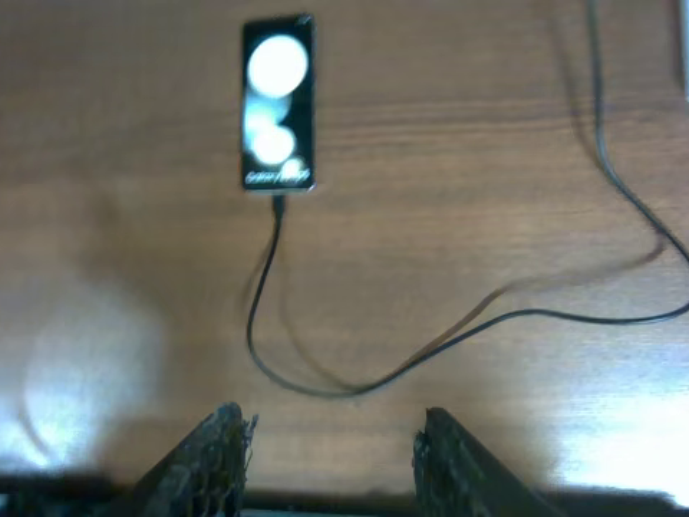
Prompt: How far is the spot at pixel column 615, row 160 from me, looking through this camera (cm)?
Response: 38.9

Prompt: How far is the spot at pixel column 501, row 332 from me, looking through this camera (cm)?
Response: 40.0

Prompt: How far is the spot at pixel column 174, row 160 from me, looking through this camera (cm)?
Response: 46.0

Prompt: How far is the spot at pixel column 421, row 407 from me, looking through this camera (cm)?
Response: 41.0

